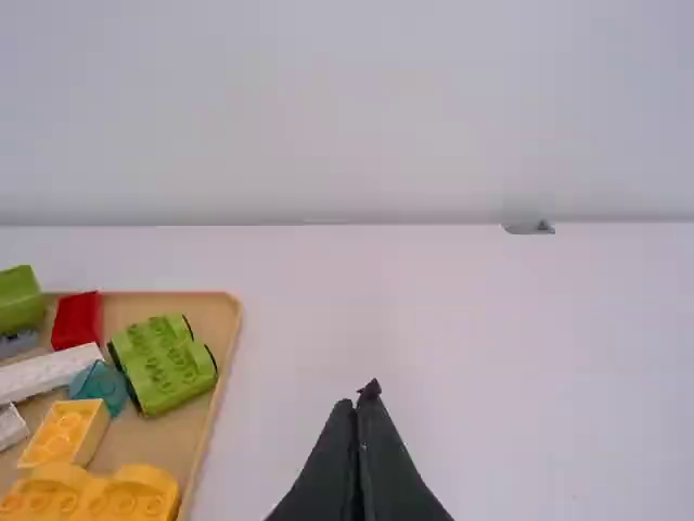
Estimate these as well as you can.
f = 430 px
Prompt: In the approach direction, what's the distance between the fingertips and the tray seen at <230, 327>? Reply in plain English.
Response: Something like 25.7 centimeters.

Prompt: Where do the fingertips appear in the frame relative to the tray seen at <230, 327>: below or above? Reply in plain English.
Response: In the frame, the fingertips are below the tray seen at <230, 327>.

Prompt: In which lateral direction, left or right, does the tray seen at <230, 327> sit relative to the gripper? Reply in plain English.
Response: I'd say left.

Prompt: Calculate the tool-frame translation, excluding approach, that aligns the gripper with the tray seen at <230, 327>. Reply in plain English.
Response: Move 11.7 centimeters to the left and 15.2 centimeters down.

